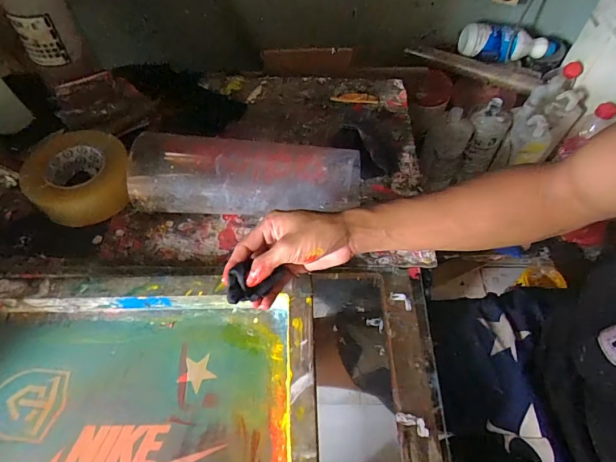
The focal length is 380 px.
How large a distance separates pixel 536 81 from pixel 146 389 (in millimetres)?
896

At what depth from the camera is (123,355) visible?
44.4 centimetres

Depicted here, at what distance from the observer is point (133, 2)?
0.940 metres

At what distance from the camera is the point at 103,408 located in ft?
1.363

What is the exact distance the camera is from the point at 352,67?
72.8cm

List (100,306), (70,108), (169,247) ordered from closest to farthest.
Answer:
(100,306) → (169,247) → (70,108)

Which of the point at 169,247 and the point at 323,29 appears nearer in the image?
the point at 169,247

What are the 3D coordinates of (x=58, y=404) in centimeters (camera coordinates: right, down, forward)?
(-27.2, 18.9, 41.7)

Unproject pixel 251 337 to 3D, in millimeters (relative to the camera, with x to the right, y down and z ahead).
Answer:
(-67, 127, 456)

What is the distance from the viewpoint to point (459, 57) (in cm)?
85.0

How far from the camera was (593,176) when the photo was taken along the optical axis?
320 millimetres

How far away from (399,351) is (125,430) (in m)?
0.313

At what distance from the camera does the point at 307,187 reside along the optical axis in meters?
0.485

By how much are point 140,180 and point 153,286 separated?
14.1 centimetres

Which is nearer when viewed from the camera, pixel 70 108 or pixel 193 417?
pixel 193 417

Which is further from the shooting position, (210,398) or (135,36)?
(135,36)

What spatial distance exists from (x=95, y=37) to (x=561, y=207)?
1.163 m

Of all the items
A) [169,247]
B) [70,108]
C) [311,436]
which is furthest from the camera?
[70,108]

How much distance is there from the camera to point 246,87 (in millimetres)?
692

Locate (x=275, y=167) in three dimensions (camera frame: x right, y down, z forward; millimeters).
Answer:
(-42, -81, 485)

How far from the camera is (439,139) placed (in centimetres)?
73.4

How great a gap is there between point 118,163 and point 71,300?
0.715 ft

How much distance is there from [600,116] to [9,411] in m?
1.003
